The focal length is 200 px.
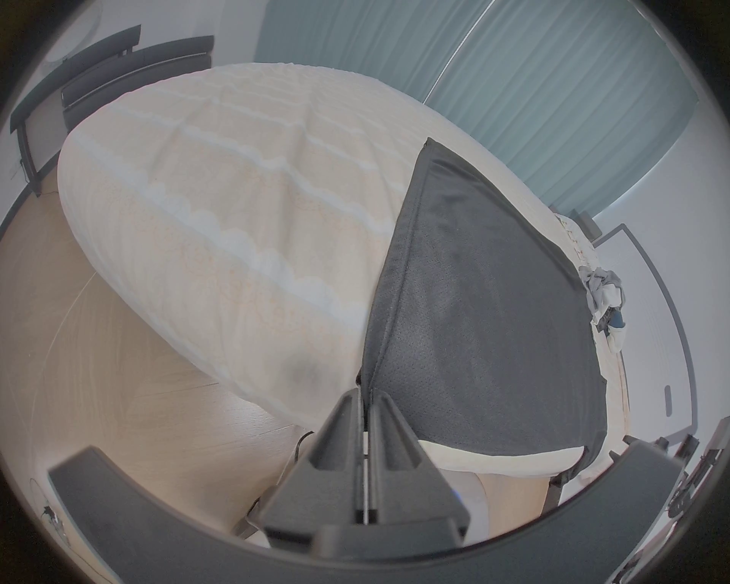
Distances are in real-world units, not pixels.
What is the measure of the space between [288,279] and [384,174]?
0.16 metres

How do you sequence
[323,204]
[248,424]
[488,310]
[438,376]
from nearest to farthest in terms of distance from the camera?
[438,376]
[323,204]
[488,310]
[248,424]

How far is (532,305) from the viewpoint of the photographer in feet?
0.66

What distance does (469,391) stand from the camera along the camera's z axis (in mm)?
120

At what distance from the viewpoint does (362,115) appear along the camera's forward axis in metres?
0.27

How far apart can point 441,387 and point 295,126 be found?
27.7 cm

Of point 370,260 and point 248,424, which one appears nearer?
point 370,260

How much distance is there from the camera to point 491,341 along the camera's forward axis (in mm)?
145

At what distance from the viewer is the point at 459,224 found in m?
0.20

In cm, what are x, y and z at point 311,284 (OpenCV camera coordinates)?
(-2.9, -0.4, 10.6)

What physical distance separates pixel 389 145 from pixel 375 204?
15.7 cm

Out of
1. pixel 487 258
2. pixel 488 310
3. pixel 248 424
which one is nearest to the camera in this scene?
pixel 488 310

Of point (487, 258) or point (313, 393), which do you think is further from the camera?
point (487, 258)

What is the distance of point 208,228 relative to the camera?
0.09 meters

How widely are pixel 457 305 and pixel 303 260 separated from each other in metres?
0.11

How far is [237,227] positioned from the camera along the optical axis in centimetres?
9.9

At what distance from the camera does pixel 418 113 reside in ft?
1.67

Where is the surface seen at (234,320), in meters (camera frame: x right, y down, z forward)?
(-0.065, 0.014, 0.087)

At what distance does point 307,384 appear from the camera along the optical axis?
93mm

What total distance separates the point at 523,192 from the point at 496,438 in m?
0.94

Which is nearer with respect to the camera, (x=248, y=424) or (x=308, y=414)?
(x=308, y=414)

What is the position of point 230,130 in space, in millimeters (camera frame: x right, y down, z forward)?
(-130, -156, 133)

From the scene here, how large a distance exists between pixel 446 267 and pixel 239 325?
151mm
